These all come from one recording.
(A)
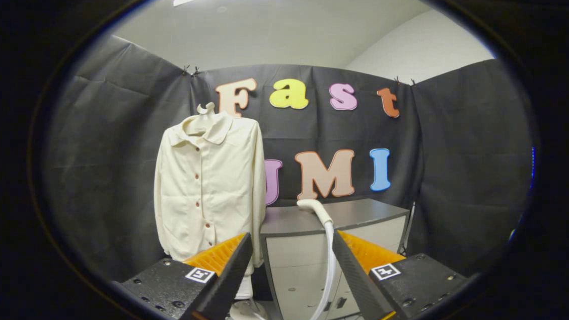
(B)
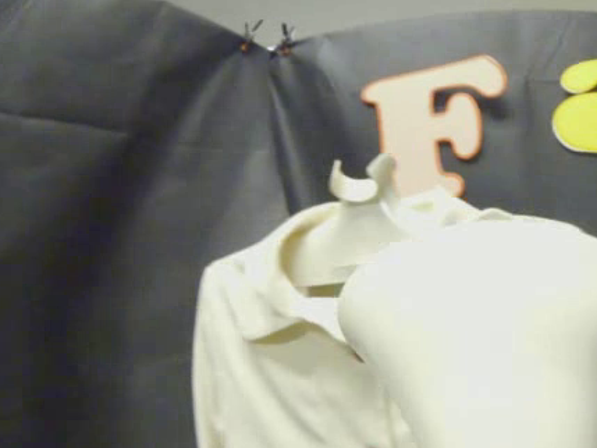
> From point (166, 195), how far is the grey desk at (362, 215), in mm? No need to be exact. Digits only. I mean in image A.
705
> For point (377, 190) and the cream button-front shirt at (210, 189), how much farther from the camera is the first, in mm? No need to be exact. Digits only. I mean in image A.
403
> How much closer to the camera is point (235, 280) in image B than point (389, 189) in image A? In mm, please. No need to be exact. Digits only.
410
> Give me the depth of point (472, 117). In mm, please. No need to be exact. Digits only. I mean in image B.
755
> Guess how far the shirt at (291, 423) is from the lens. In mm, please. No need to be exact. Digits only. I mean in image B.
372
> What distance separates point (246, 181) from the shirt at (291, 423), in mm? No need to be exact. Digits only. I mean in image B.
563
